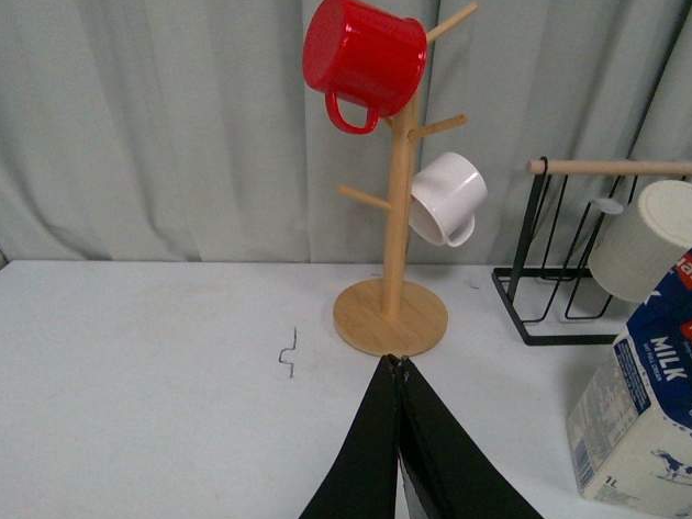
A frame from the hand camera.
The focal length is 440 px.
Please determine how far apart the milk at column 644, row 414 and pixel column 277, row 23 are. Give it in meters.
roughly 0.413 meters

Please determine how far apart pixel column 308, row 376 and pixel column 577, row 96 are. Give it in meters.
roughly 0.391 meters

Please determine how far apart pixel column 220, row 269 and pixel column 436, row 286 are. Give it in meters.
roughly 0.278 meters

